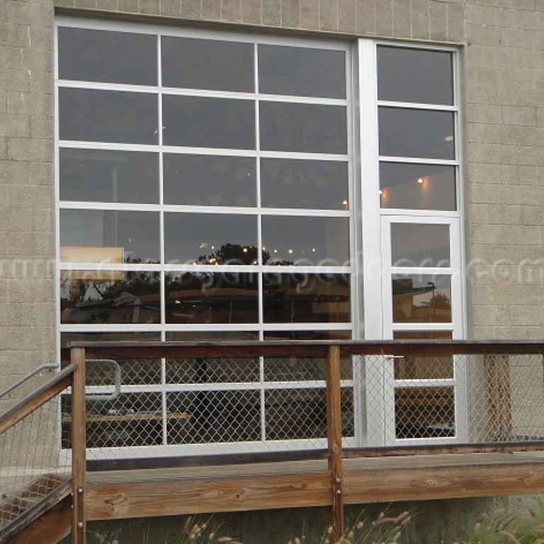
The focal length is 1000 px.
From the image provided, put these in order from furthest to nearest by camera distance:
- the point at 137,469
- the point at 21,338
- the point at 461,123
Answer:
1. the point at 461,123
2. the point at 21,338
3. the point at 137,469

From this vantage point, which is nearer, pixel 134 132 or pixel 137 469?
pixel 137 469

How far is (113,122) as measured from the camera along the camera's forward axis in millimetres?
8625

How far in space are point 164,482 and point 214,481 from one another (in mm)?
338

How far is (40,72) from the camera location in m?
8.20

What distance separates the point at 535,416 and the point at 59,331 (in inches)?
171

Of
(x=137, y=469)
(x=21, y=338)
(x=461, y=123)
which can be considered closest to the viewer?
(x=137, y=469)

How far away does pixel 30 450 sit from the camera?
7.88 metres

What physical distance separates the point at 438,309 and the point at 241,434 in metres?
2.20

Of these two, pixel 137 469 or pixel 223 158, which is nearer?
pixel 137 469

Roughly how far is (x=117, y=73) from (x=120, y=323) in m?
2.15

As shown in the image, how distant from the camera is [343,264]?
30.1ft

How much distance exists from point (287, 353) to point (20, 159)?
286cm

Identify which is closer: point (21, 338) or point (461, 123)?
point (21, 338)

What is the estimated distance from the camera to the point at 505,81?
31.2 ft

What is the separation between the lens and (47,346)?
26.5 ft

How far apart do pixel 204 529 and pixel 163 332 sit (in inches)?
80.6

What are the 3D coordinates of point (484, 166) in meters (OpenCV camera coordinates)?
(1.98, -0.98, 9.37)

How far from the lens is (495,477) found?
734 centimetres

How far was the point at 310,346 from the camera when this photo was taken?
694cm

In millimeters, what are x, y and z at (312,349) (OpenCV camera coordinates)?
(281, 536, 6941)

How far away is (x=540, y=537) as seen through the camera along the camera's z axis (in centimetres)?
752

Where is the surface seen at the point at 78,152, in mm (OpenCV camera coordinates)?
(-1636, -1008, 8484)
